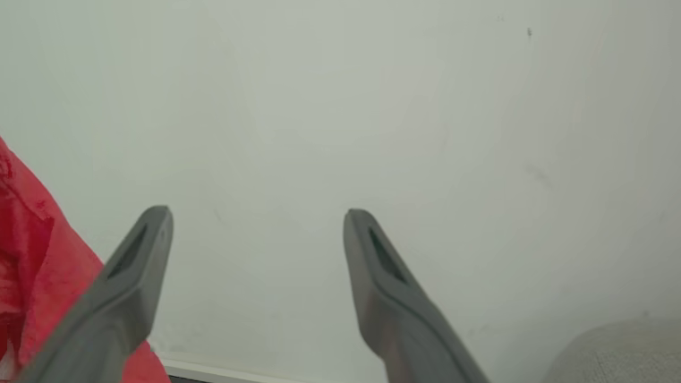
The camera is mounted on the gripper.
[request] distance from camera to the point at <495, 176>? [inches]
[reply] 22.3
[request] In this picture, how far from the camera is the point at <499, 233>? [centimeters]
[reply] 59.0
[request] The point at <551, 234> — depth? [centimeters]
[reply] 58.0
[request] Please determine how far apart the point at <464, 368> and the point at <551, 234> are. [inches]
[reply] 22.0
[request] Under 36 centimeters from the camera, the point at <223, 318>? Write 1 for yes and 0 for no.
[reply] 0
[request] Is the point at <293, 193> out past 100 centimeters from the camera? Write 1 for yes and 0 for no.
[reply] 0
